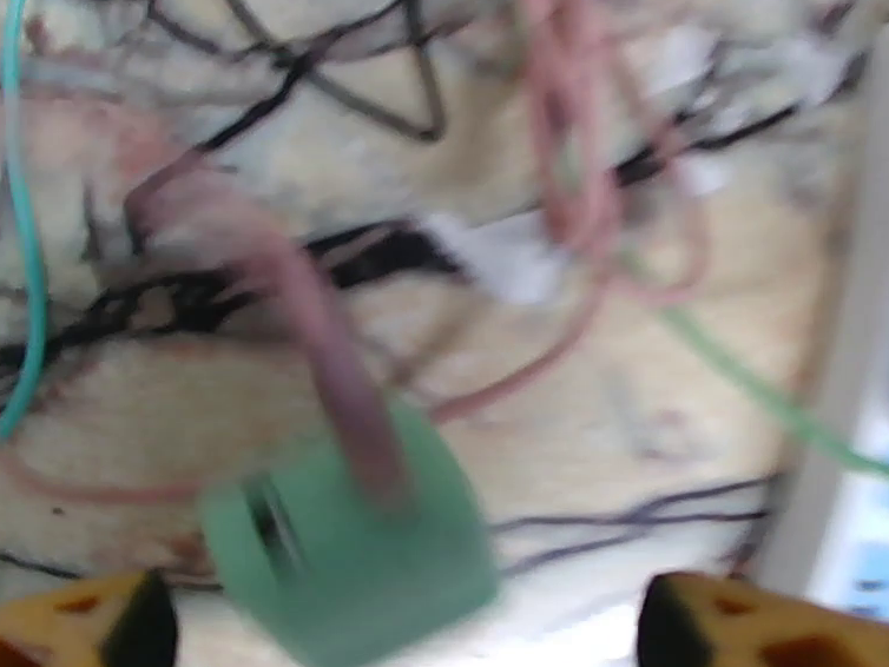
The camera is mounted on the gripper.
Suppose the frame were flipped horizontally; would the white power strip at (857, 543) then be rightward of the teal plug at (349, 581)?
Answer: no
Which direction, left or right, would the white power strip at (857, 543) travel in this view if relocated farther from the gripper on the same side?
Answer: right
